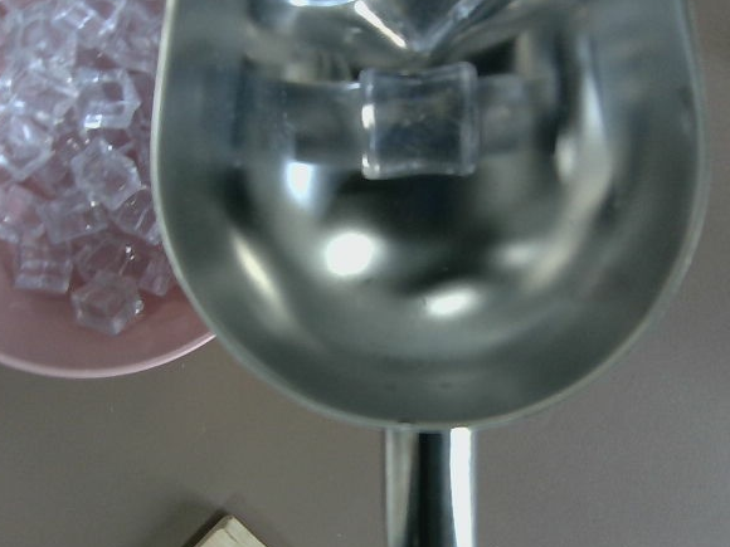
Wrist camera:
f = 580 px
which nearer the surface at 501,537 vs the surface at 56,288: surface at 56,288
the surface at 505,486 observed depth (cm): 33.7
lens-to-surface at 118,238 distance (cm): 28.9
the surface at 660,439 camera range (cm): 33.1
